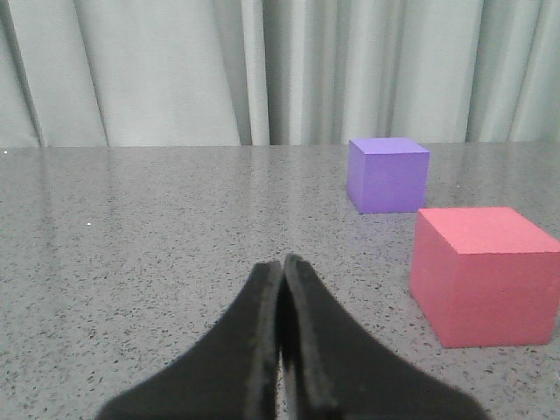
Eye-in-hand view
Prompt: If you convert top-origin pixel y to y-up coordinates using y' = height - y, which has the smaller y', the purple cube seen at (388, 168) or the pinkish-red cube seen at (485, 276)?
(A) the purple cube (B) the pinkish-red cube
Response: B

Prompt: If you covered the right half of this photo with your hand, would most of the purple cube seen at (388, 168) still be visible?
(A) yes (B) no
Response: B

